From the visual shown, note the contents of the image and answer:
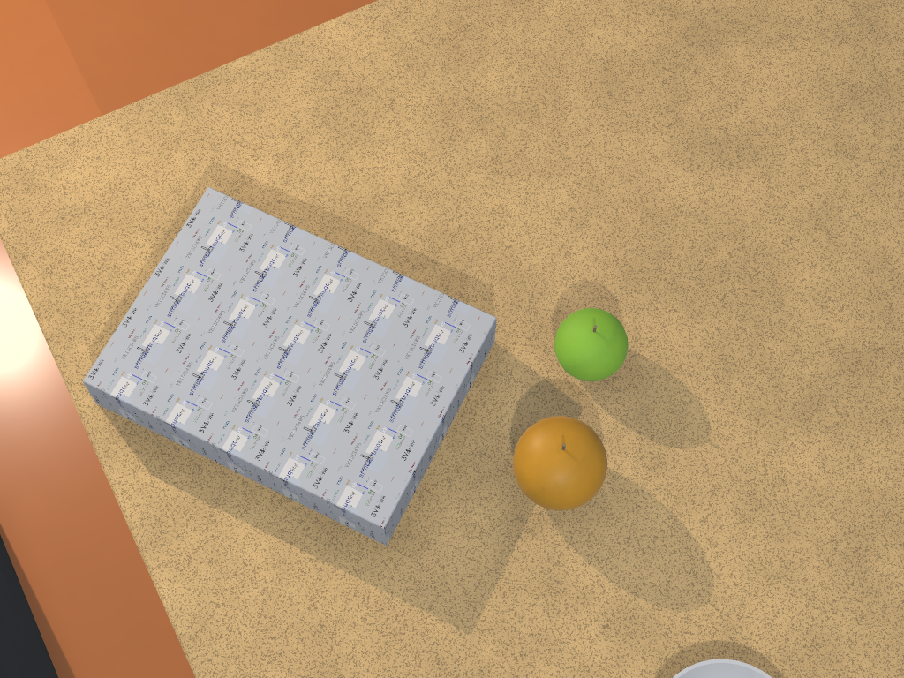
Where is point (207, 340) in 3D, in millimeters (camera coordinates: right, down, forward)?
(-211, 1, 1233)

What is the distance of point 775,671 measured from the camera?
46.34 inches

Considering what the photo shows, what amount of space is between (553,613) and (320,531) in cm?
20.9

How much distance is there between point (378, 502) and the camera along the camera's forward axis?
1.18m

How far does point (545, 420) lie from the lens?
1200 mm

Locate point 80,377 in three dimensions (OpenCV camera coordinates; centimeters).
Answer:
(-33.1, 3.4, 127.7)

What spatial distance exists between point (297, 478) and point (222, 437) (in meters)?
0.07

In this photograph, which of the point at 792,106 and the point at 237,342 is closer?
the point at 237,342

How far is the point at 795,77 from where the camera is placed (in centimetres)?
140.7

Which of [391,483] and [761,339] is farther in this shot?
[761,339]

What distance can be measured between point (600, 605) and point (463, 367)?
0.23 m

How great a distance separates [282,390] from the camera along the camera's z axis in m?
1.22

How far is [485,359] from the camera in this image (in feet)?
4.22

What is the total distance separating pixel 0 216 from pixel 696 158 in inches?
25.98

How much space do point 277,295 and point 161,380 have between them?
12.5 centimetres

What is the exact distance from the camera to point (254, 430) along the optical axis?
1.20m

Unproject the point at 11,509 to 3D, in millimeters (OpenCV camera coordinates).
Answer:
(-584, 226, 1896)

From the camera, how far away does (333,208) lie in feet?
4.42

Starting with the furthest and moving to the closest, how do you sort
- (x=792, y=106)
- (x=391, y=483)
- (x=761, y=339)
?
(x=792, y=106), (x=761, y=339), (x=391, y=483)

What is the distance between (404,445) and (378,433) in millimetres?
25

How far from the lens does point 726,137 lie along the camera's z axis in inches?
54.31

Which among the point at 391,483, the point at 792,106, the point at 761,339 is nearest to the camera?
the point at 391,483
